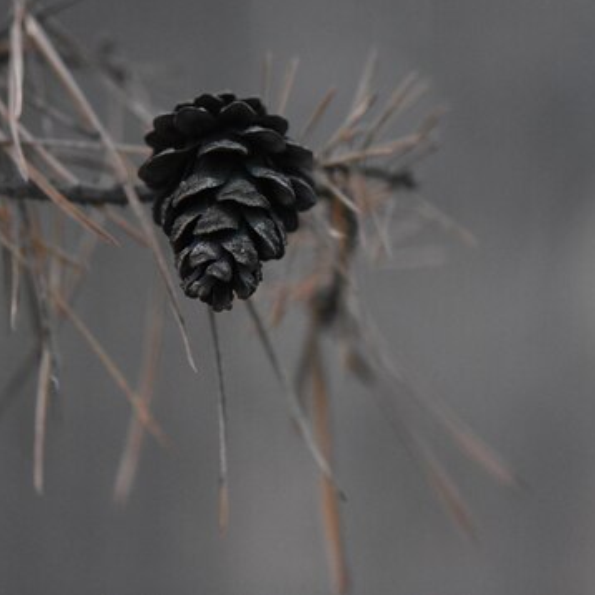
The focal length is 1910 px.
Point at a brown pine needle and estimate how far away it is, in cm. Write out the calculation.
Pixel: (117, 168)
Edge pixels: (30, 15), (196, 368)
Span in pixels = √((196 - 30)² + (368 - 15)²) = 390 px
Real span ≈ 8.9 cm
Distance from the camera = focal length · real span / span in pixels = 1910 · 8.9 / 390 = 43.6 cm
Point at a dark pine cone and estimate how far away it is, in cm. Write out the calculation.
Pixel: (225, 191)
Edge pixels: (223, 95), (228, 308)
Span in pixels = √((228 - 223)² + (308 - 95)²) = 213 px
Real span ≈ 4.0 cm
Distance from the camera = focal length · real span / span in pixels = 1910 · 4.0 / 213 = 35.9 cm
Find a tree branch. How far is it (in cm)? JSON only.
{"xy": [118, 195], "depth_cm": 38.2}
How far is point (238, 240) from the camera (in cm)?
34.9
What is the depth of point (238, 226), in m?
0.35
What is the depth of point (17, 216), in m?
0.43
